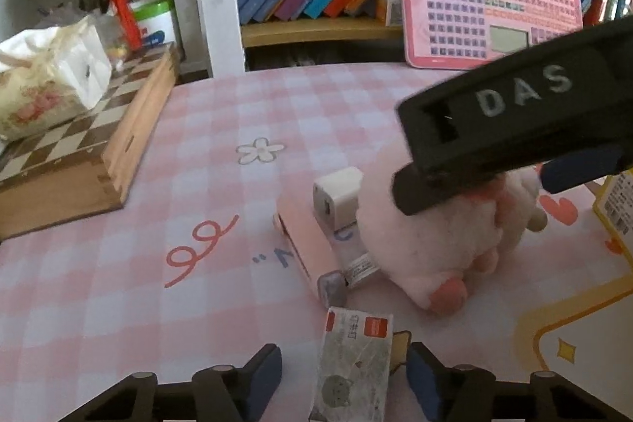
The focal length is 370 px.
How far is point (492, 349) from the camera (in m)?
0.172
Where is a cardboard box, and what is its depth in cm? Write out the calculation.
Pixel: (352, 382)
Edge pixels: (318, 366), (388, 376)
Size in the image = √((388 − 318)² + (376 − 366)²) = 71 px
Physical size ≈ 3.0 cm
Distance = focal length × physical size / size in the image = 370 × 3.0 / 71 = 15.6 cm
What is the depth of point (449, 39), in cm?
39.3
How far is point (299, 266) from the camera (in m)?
0.204
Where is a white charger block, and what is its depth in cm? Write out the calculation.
Pixel: (335, 192)
Edge pixels: (331, 228), (339, 169)
Size in the image = √((339 − 331)² + (228 − 169)²) = 60 px
Physical size ≈ 3.5 cm
Distance = focal length × physical size / size in the image = 370 × 3.5 / 60 = 21.6 cm
